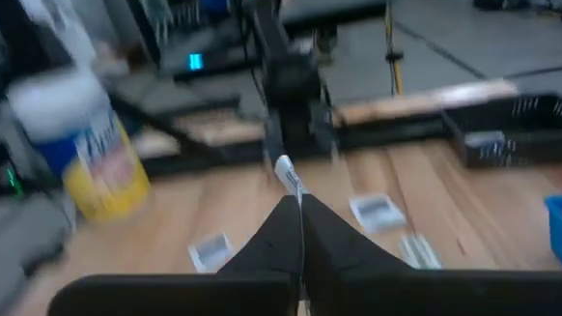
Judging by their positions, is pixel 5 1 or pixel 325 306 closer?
pixel 325 306

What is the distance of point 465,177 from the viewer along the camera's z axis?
1.354 ft

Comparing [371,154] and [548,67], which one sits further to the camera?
[548,67]

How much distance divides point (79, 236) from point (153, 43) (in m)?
4.960

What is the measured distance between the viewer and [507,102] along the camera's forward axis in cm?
46.4

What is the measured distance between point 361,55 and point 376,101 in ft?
10.548

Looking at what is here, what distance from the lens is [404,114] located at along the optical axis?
54.3 centimetres

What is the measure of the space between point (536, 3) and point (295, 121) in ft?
15.211

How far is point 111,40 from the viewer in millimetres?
4659

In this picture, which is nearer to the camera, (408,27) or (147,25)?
(408,27)

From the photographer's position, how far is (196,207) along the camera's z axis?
46.5 cm

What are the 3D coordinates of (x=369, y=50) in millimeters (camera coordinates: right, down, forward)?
(1031, -1253, 3671)

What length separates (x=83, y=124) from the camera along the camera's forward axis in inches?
15.16

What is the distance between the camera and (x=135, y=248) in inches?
16.28

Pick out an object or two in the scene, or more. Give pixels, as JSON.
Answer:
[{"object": "thin white-and-blue packet", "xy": [290, 176]}]

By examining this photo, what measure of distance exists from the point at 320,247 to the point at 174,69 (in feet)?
3.293

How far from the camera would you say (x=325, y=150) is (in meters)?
0.488

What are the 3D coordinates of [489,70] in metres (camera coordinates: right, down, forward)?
(1.723, -0.728, 2.626)
